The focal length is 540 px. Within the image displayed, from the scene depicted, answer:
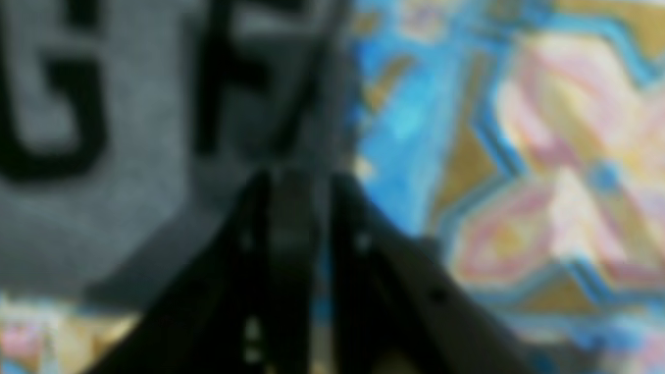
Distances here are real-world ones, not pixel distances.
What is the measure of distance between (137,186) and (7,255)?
0.130ft

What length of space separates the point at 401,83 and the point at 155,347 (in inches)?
3.36

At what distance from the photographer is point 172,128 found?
0.127 metres

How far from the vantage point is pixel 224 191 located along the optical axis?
0.438 feet

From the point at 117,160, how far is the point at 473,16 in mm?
89

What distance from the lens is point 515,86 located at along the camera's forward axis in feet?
0.438

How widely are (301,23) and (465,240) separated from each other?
0.230 ft

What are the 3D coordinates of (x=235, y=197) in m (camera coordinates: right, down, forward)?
(-0.024, 0.003, 0.133)

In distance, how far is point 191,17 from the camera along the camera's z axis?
0.120 m

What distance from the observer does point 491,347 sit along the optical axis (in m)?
0.071

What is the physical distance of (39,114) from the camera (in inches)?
4.81

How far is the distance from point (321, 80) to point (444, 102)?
3.0 centimetres

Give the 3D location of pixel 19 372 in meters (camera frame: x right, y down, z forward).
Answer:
(-0.089, 0.053, 0.144)

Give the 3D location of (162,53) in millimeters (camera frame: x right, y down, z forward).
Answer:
(-38, -29, 121)

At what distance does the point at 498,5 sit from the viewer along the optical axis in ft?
0.416

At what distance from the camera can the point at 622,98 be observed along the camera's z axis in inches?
5.40

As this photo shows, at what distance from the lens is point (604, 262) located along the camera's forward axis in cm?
15.3

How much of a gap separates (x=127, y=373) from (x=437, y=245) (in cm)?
9.7
